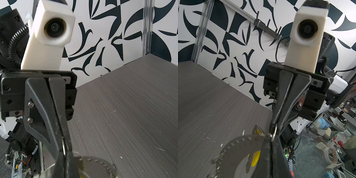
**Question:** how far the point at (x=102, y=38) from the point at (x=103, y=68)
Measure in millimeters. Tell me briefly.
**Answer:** Approximately 176 millimetres.

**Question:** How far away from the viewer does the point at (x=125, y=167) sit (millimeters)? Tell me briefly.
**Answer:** Depth: 411 millimetres.

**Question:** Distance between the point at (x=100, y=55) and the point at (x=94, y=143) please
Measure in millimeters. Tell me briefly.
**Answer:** 477 millimetres

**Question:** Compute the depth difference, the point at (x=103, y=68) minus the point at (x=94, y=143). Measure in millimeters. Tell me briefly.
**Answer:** 347 millimetres behind.

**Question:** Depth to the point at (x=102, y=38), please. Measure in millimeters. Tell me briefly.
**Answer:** Approximately 718 millimetres.

